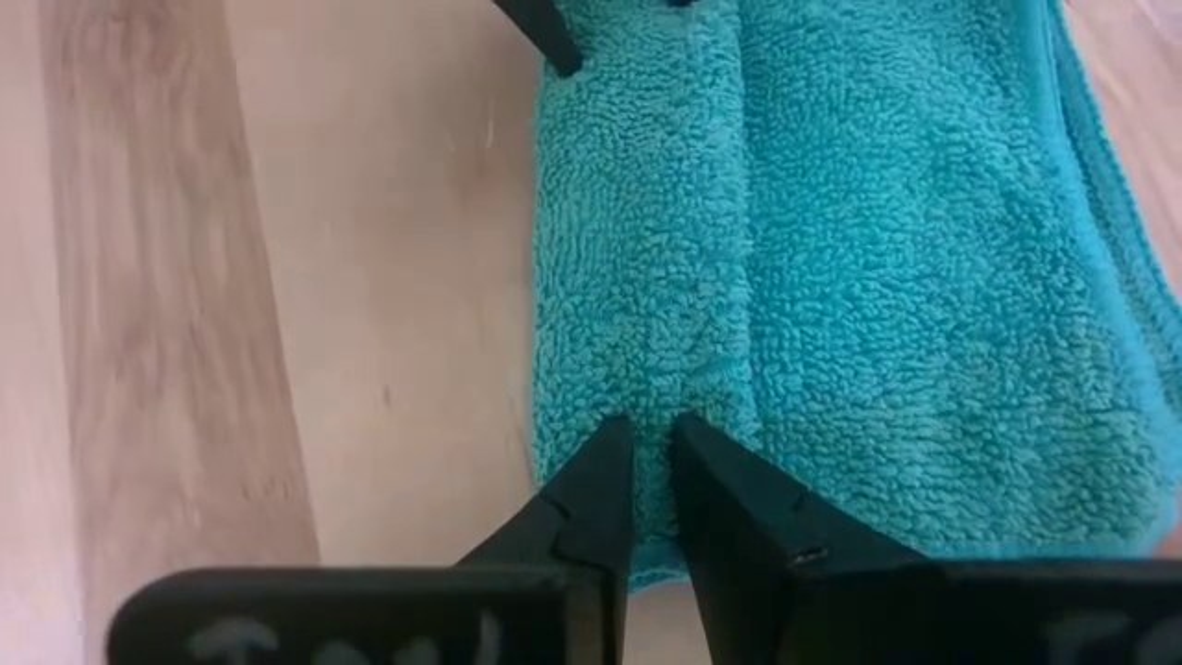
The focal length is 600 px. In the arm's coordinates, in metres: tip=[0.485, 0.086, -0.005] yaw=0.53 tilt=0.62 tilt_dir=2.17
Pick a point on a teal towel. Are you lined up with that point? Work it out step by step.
Teal towel: at (846, 270)
Spot straight below the gripper: (646, 441)
Error right in the image ≈ 0.043 m
Error up in the image ≈ 0.035 m
Image right, in the arm's axes = (cos(yaw), sin(yaw)) = (cos(0.53), sin(0.53)) = (0.863, 0.506)
Image up, in the arm's axes = (-sin(yaw), cos(yaw)) = (-0.506, 0.863)
Move = error right × image right + error up × image up = 0.043 × (0.863, 0.506) + 0.035 × (-0.506, 0.863) = (0.019, 0.052) m
Target = tip + move = (0.485, 0.086) + (0.019, 0.052) = (0.504, 0.138) m
Distance to move = √(0.019² + 0.052²) = 0.055 m
Lined up (within 0.02 m)? 0.055 ≥ 0.02, so no
